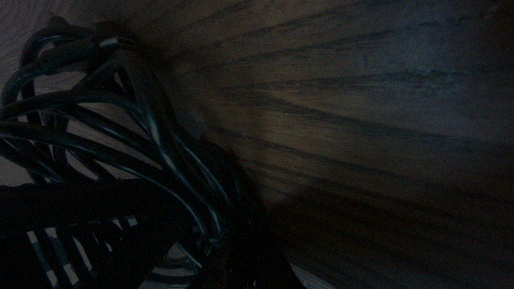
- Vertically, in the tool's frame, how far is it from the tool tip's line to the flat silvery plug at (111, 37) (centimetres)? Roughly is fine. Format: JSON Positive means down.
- {"down_cm": -7}
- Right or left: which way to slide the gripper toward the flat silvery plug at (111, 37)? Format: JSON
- {"result": "left"}
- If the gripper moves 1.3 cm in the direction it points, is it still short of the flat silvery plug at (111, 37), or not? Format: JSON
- {"result": true}
